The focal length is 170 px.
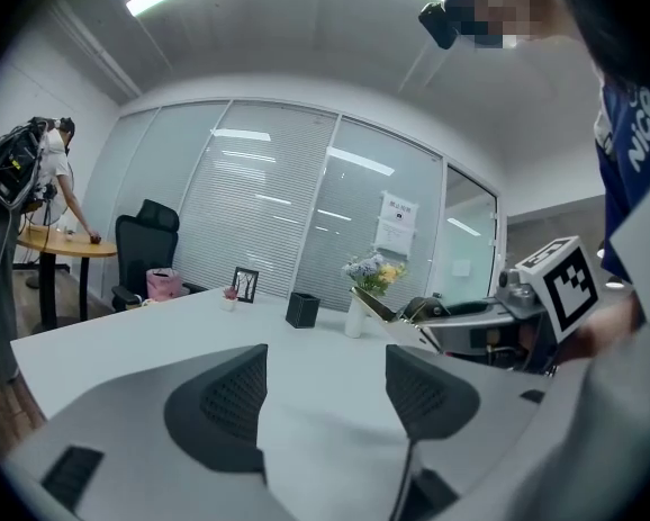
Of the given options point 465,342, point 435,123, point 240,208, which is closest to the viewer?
point 465,342

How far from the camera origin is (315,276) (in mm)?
1238

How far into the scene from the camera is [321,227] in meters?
1.25

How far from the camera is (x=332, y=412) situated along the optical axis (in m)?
0.23

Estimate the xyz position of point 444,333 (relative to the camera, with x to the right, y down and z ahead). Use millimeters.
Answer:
(110, 67, 129)

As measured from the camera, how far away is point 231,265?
1.18 m

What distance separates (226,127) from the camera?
47.50 inches

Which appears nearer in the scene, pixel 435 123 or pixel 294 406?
pixel 294 406

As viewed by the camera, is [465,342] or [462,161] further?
[462,161]

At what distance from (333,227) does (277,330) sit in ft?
2.94

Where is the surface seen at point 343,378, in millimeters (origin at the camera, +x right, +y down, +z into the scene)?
(42, 271, 340)

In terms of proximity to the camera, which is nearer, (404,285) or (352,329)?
(352,329)

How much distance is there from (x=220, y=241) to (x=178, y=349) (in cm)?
108.9

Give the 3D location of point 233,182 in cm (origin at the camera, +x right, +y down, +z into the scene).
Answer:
(-72.8, -62.2, 120.1)

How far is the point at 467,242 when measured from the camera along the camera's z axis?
1.64 meters

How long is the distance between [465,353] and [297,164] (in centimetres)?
145.6

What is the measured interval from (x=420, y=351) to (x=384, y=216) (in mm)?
1350

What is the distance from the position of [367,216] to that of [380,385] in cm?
116.4

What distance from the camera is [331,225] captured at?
4.134ft

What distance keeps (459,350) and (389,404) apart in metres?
0.25

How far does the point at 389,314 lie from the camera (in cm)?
18.7

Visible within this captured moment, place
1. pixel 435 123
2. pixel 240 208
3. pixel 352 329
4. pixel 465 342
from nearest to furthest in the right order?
pixel 465 342 < pixel 352 329 < pixel 240 208 < pixel 435 123

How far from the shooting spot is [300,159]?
4.109ft
